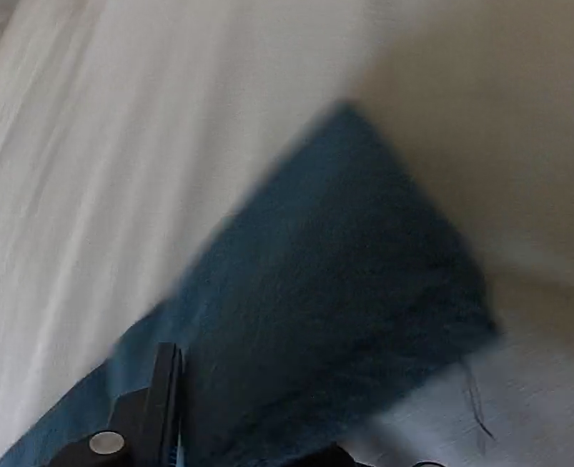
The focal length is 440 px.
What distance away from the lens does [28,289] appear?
25.8 cm

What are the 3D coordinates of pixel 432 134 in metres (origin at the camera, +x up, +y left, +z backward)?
(0.032, -0.048, -0.137)

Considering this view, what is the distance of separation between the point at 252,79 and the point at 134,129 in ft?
0.291

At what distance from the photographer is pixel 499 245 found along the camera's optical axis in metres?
0.113

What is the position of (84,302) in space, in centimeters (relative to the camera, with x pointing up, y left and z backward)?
(-3.6, 10.4, -21.0)

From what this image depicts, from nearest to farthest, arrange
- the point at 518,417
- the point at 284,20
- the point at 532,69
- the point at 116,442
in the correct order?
the point at 116,442, the point at 518,417, the point at 532,69, the point at 284,20

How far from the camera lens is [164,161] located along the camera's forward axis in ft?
0.677

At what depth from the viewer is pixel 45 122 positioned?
350 mm

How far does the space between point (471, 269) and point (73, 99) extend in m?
0.333

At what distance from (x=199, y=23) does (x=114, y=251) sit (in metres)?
0.141

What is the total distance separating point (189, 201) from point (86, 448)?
12.9cm

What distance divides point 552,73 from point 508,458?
0.112 metres

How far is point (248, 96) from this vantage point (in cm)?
18.5

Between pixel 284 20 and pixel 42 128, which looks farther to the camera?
pixel 42 128

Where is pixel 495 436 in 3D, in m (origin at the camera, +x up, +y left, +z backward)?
(-0.049, -0.055, -0.095)

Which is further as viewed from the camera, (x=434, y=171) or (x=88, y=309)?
(x=88, y=309)

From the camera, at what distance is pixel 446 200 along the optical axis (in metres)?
0.127

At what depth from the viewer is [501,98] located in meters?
0.127

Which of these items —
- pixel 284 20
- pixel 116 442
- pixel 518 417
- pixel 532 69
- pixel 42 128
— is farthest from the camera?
pixel 42 128

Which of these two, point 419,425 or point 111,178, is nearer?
point 419,425

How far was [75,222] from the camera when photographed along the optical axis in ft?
0.807

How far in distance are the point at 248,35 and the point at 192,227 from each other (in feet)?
0.328

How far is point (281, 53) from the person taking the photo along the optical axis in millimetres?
183
